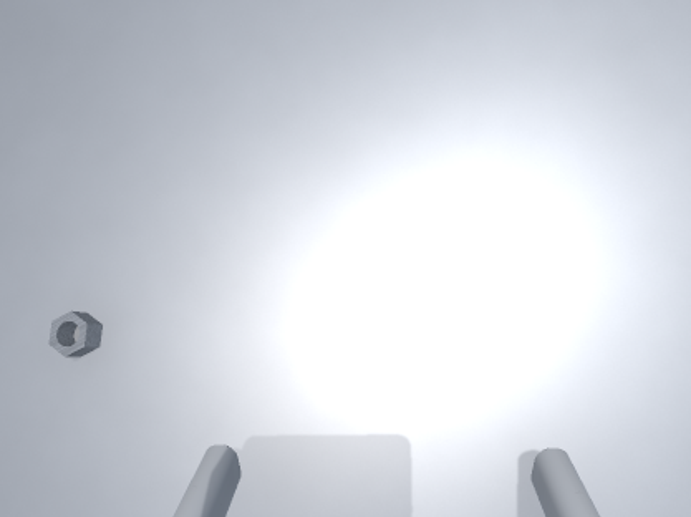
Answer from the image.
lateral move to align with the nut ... left by 13 cm
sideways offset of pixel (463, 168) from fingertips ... right by 3 cm
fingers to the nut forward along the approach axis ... 4 cm
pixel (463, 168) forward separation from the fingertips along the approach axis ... 7 cm
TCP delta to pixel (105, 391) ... left by 12 cm, then up by 0 cm, then forward by 3 cm
